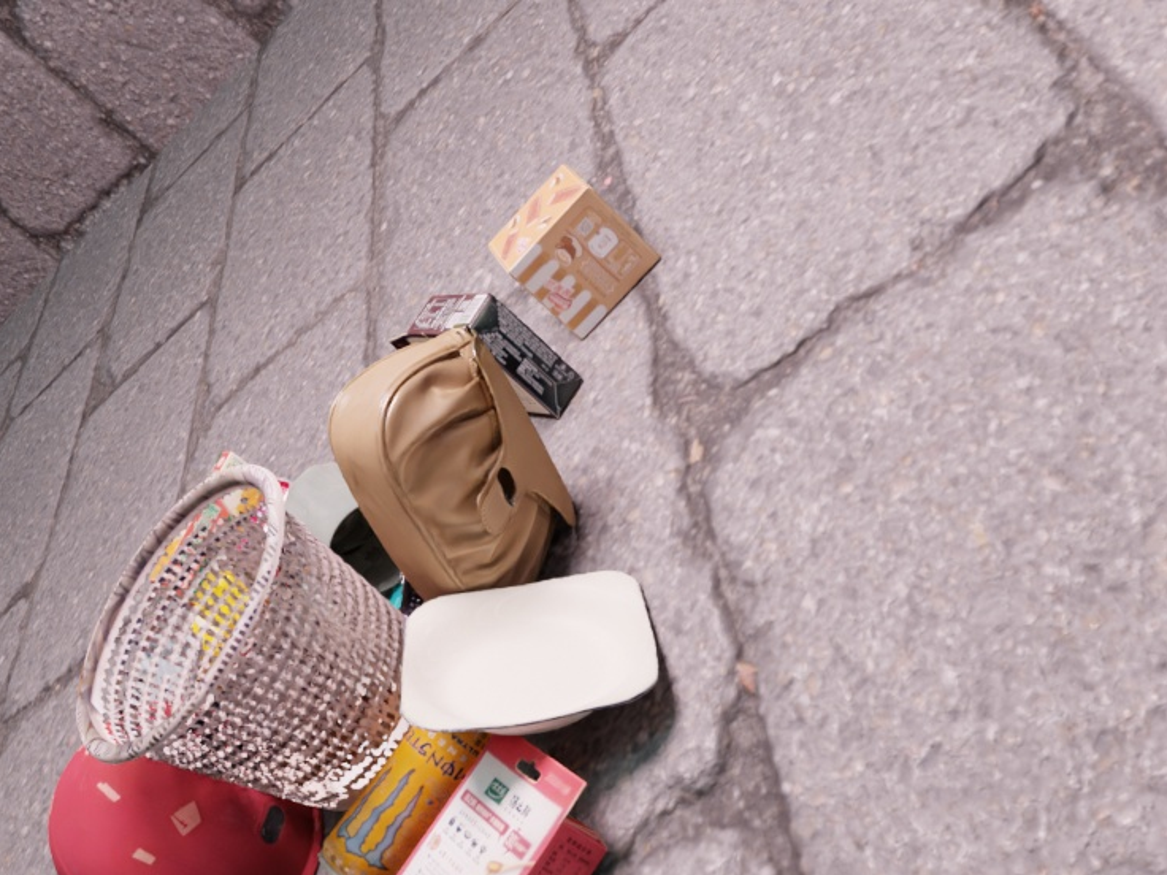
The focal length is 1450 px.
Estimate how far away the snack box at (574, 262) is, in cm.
121.9
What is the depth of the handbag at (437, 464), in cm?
103.1
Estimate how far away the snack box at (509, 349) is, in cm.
120.7
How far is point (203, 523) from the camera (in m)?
1.470
